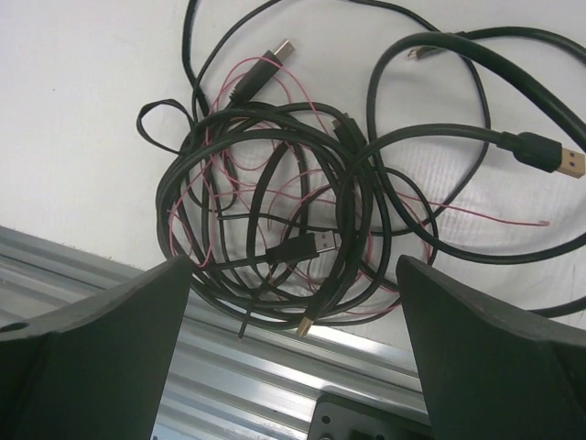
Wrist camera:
From the camera, how far is point (198, 236)?
a: 1145 mm
b: 562 mm
c: 276 mm
d: 2333 mm
Answer: c
From this vantage point, how far off is point (213, 336)?
a: 1379 mm
b: 483 mm
c: 286 mm
d: 816 mm
Answer: c
How far is point (99, 115) from where the picture was taken?
a: 67 mm
b: 282 mm
c: 175 mm
d: 109 mm
Answer: b
Estimate the distance from the camera to point (42, 374).
a: 121 mm
b: 65 mm
c: 34 mm
d: 18 mm
Answer: b
Checking: how far is point (463, 140) from my camera right now?
a: 226 mm
b: 327 mm
Answer: a
how far between point (42, 374) and point (213, 336)
a: 125 mm
b: 231 mm
Answer: b
Estimate the distance from the camera to point (391, 400).
a: 67 mm
b: 34 mm
c: 131 mm
d: 259 mm
Answer: d
